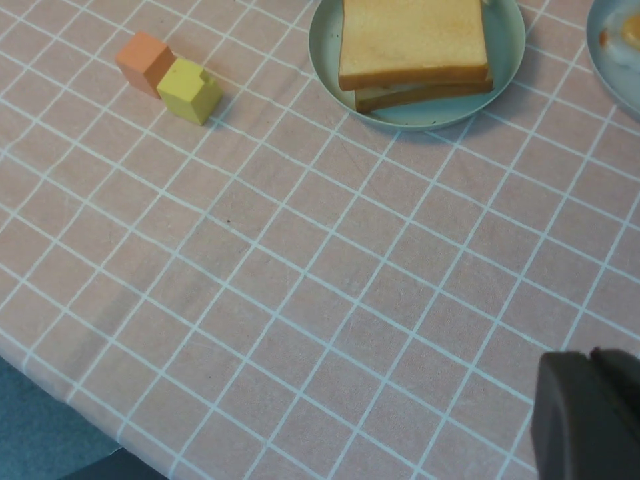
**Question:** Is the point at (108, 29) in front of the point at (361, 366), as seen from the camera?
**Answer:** no

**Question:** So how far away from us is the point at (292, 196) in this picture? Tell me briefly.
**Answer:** The depth is 19.9 inches.

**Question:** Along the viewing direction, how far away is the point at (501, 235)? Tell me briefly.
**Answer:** The camera is 18.5 inches from the point at (501, 235).

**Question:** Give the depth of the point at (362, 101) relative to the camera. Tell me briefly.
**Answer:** I'd estimate 20.2 inches.

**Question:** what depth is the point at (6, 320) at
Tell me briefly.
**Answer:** Maybe 19.1 inches.

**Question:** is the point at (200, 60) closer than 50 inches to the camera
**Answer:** yes

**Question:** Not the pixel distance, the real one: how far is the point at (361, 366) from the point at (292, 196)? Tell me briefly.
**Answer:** 6.0 inches or so.

